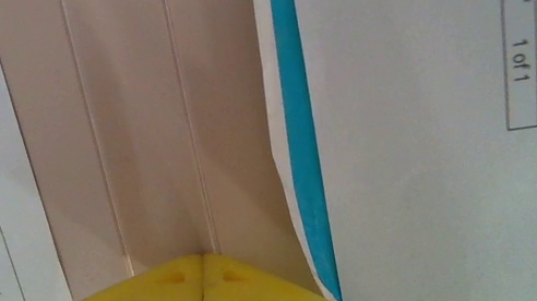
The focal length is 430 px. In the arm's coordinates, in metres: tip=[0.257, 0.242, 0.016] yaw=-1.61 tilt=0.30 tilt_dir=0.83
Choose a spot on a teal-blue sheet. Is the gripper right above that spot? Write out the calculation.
Teal-blue sheet: at (289, 75)
Spot straight below the gripper: (208, 275)
Offset right in the image ≈ 0.015 m
Offset up in the image ≈ 0.045 m
Image right, in the arm's axes = (cos(yaw), sin(yaw)) = (cos(-1.61), sin(-1.61)) = (-0.039, -0.999)
Image up, in the arm's axes = (-sin(yaw), cos(yaw)) = (0.999, -0.039)
Move = offset right × image right + offset up × image up = 0.015 × (-0.039, -0.999) + 0.045 × (0.999, -0.039) = (0.044, -0.017) m
New position = tip + move = (0.257, 0.242) + (0.044, -0.017) = (0.301, 0.225) m
Distance to move = √(0.044² + (-0.017)²) = 0.047 m
Lined up (within 0.02 m)? 0.047 ≥ 0.02, so no
